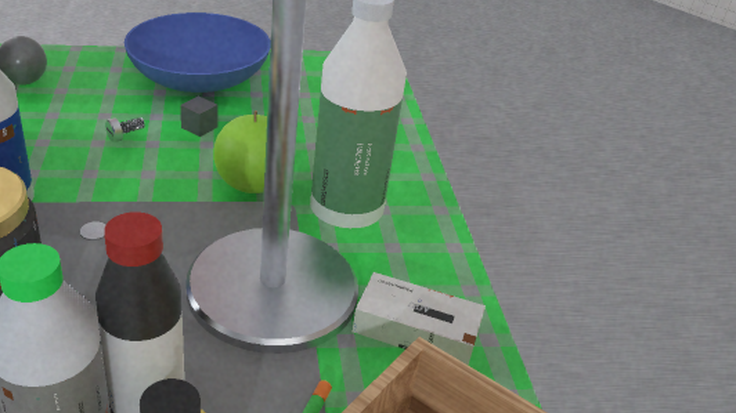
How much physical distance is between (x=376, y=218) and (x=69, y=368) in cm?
34.0

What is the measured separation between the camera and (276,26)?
444 mm

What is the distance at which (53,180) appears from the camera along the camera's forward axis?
26.08 inches

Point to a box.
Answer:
[417, 315]

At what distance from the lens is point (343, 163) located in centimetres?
62.1

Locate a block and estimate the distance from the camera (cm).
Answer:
(198, 116), 73.5 cm

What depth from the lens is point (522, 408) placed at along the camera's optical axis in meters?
0.44

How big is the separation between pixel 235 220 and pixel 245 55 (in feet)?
0.97

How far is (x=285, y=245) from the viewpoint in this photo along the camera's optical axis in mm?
544

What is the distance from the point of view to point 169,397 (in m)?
0.37

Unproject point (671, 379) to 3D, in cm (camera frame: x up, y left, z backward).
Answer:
(-31.1, -54.1, -143.9)

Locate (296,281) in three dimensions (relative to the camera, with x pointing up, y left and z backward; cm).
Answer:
(-5.6, 5.4, -57.1)

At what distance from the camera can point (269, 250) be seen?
542 mm

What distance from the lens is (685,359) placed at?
1.48 meters
